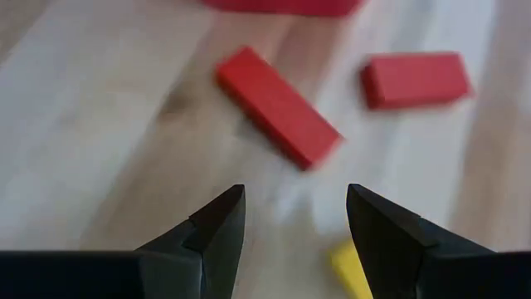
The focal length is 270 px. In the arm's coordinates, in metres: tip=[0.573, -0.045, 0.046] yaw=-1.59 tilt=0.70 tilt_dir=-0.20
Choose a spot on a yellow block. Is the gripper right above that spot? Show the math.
Yellow block: pixel (353, 266)
Going straight down, the gripper lands at: (277, 208)
Offset right in the picture ≈ 0.034 m
Offset up in the picture ≈ -0.028 m
Picture right, in the arm's axes = (cos(yaw), sin(yaw)) = (cos(-1.59), sin(-1.59)) = (-0.019, -1.000)
Picture up, in the arm's axes = (-sin(yaw), cos(yaw)) = (1.000, -0.019)
Move = offset right × picture right + offset up × picture up = 0.034 × (-0.019, -1.000) + (-0.028) × (1.000, -0.019) = (-0.029, -0.033) m
Target = tip + move = (0.573, -0.045) + (-0.029, -0.033) = (0.544, -0.078) m
Distance to move = √((-0.029)² + (-0.033)²) = 0.044 m
Lined up (within 0.02 m)? 0.044 ≥ 0.02, so no
